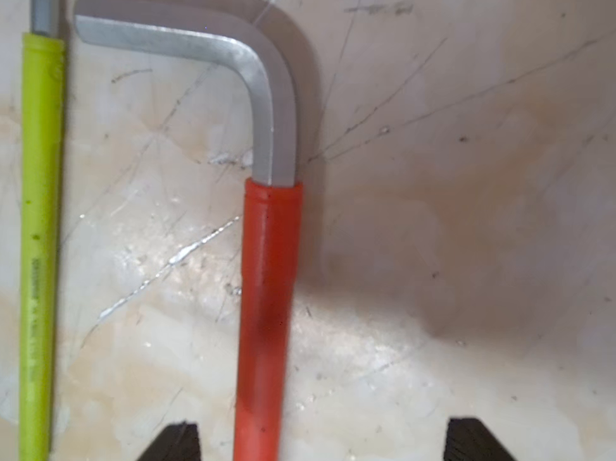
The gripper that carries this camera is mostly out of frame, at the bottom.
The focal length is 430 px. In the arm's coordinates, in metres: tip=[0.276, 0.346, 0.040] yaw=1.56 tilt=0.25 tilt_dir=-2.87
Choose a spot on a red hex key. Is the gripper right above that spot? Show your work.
Red hex key: at (264, 334)
Where the gripper would land: (323, 380)
Error right in the picture ≈ -0.015 m
Error up in the picture ≈ 0.019 m
Picture right, in the arm's axes = (cos(yaw), sin(yaw)) = (cos(1.56), sin(1.56)) = (0.011, 1.000)
Picture up, in the arm's axes = (-sin(yaw), cos(yaw)) = (-1.000, 0.011)
Move = error right * picture right + error up * picture up = -0.015 * (0.011, 1.000) + 0.019 * (-1.000, 0.011) = (-0.019, -0.015) m
Goal = tip + move = (0.276, 0.346) + (-0.019, -0.015) = (0.257, 0.331) m
Length of the move = sqrt((-0.019)^2 + (-0.015)^2) = 0.024 m
Lined up (within 0.02 m)? 0.024 >= 0.02, so no
